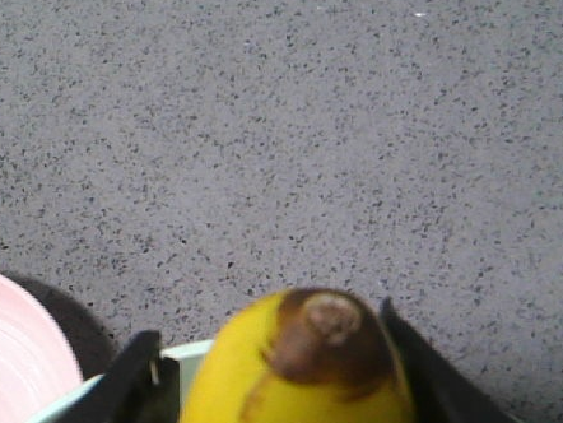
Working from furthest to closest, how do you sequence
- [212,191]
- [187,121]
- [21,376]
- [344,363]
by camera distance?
1. [187,121]
2. [212,191]
3. [21,376]
4. [344,363]

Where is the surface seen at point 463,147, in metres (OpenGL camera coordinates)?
(0.082, 0.029, -0.287)

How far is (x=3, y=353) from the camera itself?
0.270 m

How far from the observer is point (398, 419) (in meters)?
0.082

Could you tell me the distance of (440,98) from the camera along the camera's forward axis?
0.301m

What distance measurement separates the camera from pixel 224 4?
35.6 cm

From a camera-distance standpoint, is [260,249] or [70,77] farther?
[70,77]

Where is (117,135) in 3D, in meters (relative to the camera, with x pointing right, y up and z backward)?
(-0.086, 0.040, -0.325)

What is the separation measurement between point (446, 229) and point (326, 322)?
19.7 cm

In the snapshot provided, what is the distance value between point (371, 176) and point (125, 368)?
0.691 feet

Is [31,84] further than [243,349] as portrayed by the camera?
Yes

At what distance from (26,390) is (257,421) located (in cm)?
21.6

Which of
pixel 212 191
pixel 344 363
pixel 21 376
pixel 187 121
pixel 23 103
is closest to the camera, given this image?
pixel 344 363

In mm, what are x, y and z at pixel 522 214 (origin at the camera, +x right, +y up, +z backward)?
(101, -1, -267)

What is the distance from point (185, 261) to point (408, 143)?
0.116 metres

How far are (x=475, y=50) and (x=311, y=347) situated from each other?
26.5 cm

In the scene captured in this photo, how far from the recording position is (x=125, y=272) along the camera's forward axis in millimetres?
286

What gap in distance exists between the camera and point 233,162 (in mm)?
305

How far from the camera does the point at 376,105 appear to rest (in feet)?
1.003

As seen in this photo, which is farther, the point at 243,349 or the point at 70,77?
the point at 70,77

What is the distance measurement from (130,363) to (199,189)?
212 millimetres

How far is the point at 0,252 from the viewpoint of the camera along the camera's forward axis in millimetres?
303

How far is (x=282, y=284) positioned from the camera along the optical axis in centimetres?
27.1
